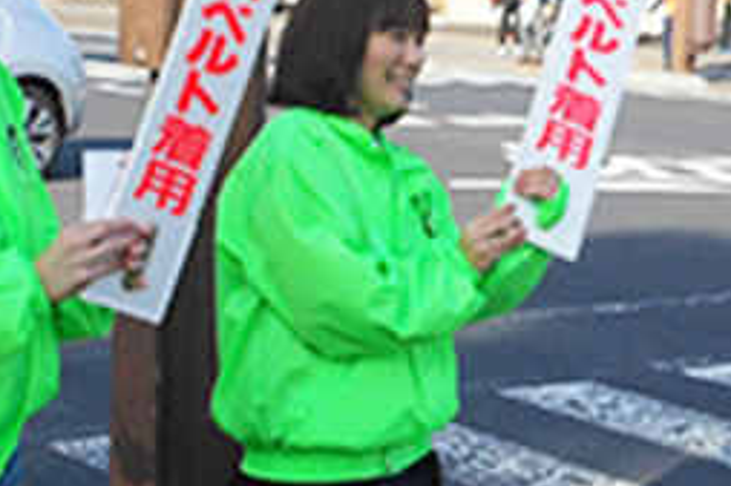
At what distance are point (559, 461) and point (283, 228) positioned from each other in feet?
13.5

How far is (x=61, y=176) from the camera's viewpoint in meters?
14.6

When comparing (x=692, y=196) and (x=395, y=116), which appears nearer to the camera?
(x=395, y=116)

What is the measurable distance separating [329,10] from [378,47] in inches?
4.0

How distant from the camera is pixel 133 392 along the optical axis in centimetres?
395

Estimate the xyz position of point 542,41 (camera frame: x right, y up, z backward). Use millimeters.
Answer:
(2629, 3005, -32326)

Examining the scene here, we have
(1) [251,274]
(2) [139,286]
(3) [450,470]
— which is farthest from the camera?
(3) [450,470]

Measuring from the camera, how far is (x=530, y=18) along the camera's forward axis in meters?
32.1

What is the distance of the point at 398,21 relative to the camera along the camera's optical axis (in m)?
3.47

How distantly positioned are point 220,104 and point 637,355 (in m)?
6.06

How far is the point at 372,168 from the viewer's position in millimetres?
3494

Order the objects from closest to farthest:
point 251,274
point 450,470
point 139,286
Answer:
1. point 139,286
2. point 251,274
3. point 450,470

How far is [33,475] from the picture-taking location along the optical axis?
272 inches

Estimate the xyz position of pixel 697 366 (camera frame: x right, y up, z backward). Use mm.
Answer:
(1357, -508, -8898)

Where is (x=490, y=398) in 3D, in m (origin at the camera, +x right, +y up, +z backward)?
(0.48, -0.60, -8.25)

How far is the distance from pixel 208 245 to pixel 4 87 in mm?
1100

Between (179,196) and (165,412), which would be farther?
(165,412)

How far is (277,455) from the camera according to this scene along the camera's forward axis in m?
3.51

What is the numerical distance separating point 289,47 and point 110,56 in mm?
26663

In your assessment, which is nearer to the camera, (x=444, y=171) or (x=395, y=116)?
(x=395, y=116)

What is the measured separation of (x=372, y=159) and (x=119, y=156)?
553 millimetres

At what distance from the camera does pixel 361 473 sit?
350 centimetres

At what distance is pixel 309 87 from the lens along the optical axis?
3484 mm
